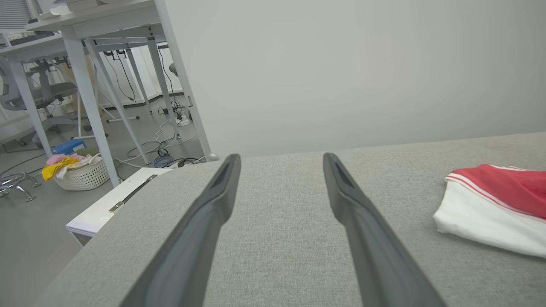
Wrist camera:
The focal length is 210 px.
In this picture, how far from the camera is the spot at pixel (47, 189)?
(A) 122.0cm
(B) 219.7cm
A
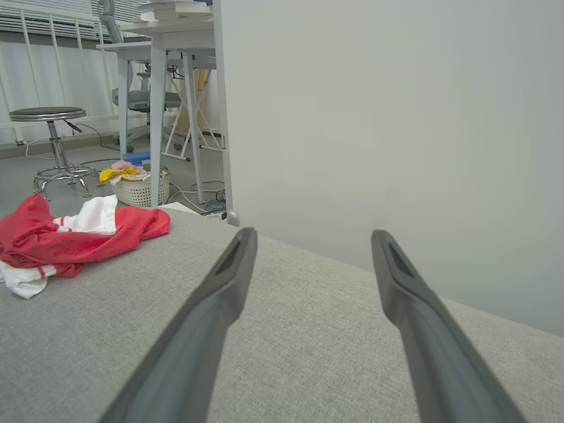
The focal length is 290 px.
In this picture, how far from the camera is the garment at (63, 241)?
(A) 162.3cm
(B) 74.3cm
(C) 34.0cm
C
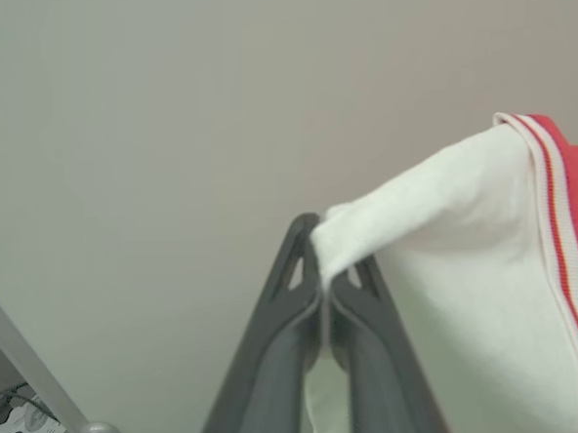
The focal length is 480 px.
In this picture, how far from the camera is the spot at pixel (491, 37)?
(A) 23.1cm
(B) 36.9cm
B
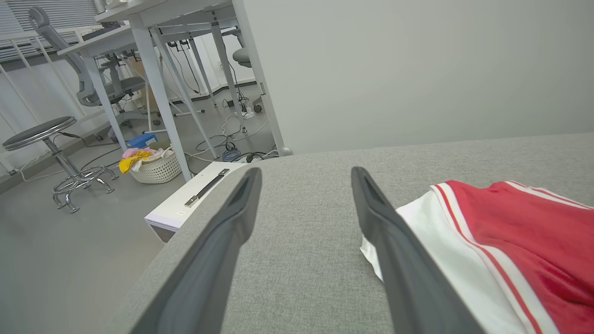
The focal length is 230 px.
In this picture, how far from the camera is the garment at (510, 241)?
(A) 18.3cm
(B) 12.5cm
A
